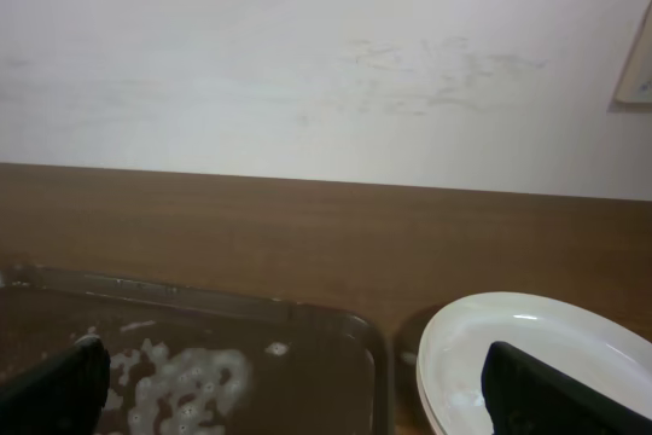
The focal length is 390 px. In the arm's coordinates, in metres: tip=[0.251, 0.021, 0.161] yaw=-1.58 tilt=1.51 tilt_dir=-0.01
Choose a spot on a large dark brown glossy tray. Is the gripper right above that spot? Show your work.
Large dark brown glossy tray: pixel (287, 363)
Spot straight below the gripper: below the image
Gap right in the image ≈ -0.006 m
Gap up in the image ≈ 0.151 m
Image right, in the arm's axes = (cos(yaw), sin(yaw)) = (cos(-1.58), sin(-1.58)) = (-0.009, -1.000)
Image up, in the arm's axes = (-sin(yaw), cos(yaw)) = (1.000, -0.009)
Move = gap right × image right + gap up × image up = -0.006 × (-0.009, -1.000) + 0.151 × (1.000, -0.009) = (0.151, 0.005) m
Target = tip + move = (0.251, 0.021) + (0.151, 0.005) = (0.402, 0.026) m
Distance to move = √(0.151² + 0.005²) = 0.151 m
Lined up (within 0.02 m)? 0.151 ≥ 0.02, so no
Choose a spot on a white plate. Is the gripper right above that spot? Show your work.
White plate: pixel (564, 334)
Spot straight below the gripper: below the image
Gap right in the image ≈ 0.218 m
Gap up in the image ≈ 0.168 m
Image right, in the arm's axes = (cos(yaw), sin(yaw)) = (cos(-1.58), sin(-1.58)) = (-0.009, -1.000)
Image up, in the arm's axes = (-sin(yaw), cos(yaw)) = (1.000, -0.009)
Move = gap right × image right + gap up × image up = 0.218 × (-0.009, -1.000) + 0.168 × (1.000, -0.009) = (0.166, -0.220) m
Target = tip + move = (0.251, 0.021) + (0.166, -0.220) = (0.417, -0.199) m
Distance to move = √(0.166² + (-0.220)²) = 0.276 m
Lined up (within 0.02 m)? 0.276 ≥ 0.02, so no
